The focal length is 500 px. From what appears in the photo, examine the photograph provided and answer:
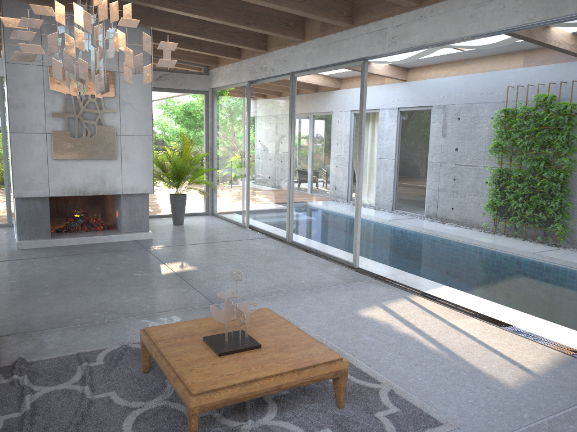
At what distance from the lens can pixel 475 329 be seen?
4.64 m

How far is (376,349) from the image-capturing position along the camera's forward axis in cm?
416

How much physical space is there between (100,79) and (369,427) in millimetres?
2478

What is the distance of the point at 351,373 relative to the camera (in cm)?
371

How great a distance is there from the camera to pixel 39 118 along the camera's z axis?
24.0 feet

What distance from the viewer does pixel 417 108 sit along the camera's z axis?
446 inches

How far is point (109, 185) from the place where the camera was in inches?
312

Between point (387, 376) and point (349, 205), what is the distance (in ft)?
11.2

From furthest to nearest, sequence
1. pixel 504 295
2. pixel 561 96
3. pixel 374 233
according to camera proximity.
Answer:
pixel 374 233 > pixel 561 96 > pixel 504 295

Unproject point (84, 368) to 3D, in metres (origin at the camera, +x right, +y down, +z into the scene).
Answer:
(-1.49, 1.12, 3.66)

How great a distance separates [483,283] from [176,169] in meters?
5.81

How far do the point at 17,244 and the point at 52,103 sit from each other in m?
2.16

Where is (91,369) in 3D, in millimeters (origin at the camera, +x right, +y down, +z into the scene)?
(-1448, 1130, 3663)

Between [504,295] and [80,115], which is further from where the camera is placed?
[80,115]

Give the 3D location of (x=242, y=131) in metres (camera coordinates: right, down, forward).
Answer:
(-0.88, -1.61, 9.50)

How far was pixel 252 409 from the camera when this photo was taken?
318 cm

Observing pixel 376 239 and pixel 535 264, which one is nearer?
pixel 535 264

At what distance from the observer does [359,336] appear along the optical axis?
175 inches

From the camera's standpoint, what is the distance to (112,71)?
25.2ft

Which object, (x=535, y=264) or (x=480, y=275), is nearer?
(x=480, y=275)

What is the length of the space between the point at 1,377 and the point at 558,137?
8.33 m

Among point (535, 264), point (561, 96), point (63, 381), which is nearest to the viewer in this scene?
point (63, 381)

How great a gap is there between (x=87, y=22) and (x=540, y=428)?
11.3 ft
